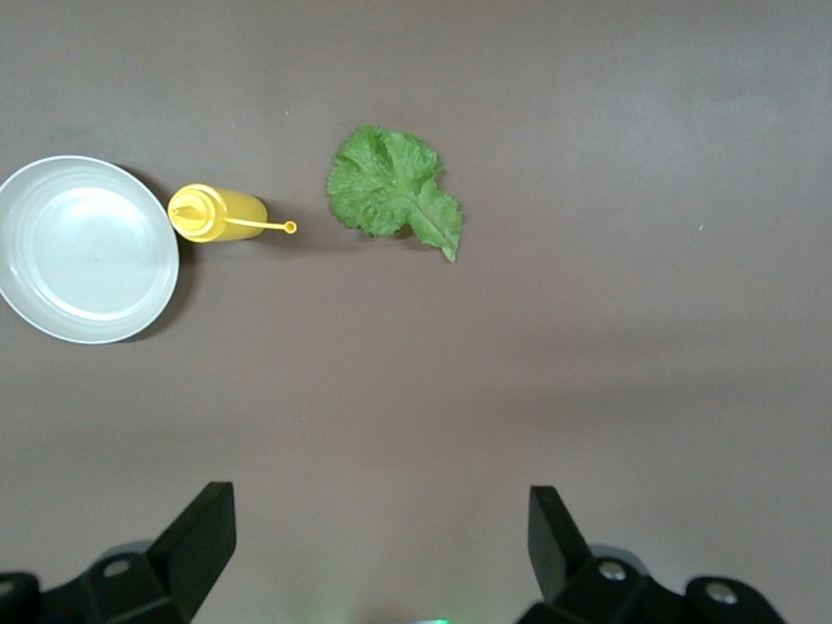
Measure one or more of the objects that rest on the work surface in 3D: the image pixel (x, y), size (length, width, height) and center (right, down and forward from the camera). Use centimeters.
- yellow squeeze bottle: [202, 213]; [7.7, 4.6, 15.7]; [-15.9, -9.3, 47.6] cm
- green lettuce leaf: [381, 181]; [15.2, 10.9, 2.4]; [-1.6, -13.2, 54.2] cm

